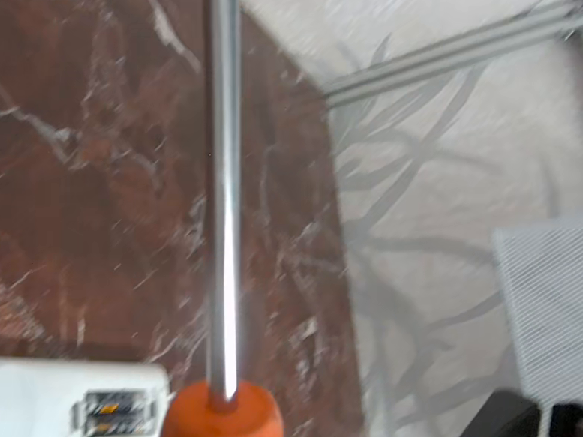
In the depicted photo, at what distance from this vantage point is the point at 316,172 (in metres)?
0.699

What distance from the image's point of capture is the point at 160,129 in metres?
0.368

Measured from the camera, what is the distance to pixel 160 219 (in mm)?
348

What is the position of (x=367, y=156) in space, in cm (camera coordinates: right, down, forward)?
(11.6, -9.2, 85.4)

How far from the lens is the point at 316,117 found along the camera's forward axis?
74.3cm

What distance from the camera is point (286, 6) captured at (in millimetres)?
654

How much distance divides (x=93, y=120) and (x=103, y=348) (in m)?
0.130

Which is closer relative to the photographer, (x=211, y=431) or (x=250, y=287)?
(x=211, y=431)

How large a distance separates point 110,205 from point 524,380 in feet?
1.994

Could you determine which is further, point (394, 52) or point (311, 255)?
point (394, 52)

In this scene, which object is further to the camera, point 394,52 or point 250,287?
point 394,52

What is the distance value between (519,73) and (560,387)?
1.339 ft

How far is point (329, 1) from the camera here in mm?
663

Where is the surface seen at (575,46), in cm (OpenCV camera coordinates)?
(38.0, -21.7, 76.5)

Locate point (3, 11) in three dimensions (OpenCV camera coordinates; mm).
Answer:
(-152, -101, 252)

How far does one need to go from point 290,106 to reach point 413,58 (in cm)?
27.0

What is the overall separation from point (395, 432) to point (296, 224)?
38.1cm

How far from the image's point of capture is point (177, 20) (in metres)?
0.421

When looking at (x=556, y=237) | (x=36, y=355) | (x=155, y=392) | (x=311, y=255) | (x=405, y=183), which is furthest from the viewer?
(x=405, y=183)

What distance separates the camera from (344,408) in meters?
0.637

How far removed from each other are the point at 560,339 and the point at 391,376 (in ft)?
0.757

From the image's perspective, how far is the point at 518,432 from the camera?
23.1 cm

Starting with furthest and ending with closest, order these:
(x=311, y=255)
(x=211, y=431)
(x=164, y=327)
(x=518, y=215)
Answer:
(x=518, y=215)
(x=311, y=255)
(x=164, y=327)
(x=211, y=431)
